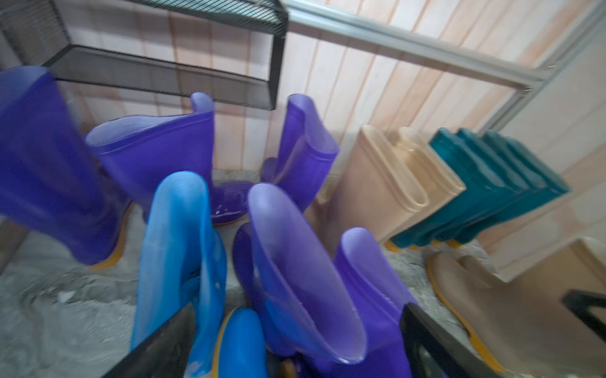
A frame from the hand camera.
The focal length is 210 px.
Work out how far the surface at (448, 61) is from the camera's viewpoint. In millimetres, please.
486
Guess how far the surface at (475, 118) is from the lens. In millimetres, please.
654
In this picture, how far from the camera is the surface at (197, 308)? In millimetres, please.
230
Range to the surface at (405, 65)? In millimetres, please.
509
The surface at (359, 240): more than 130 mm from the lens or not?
yes
